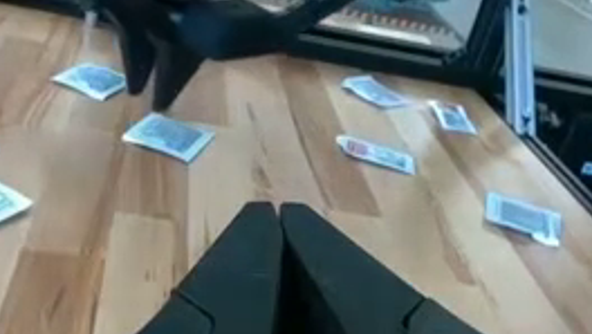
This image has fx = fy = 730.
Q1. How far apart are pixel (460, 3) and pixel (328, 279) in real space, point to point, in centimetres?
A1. 82.9 centimeters

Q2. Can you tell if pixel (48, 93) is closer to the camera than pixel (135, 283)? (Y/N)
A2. N

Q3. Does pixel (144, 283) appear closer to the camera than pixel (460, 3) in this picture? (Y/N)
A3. Y

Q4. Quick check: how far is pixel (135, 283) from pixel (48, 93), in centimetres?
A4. 23.7 centimeters

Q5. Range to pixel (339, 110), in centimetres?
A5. 67.5 centimeters

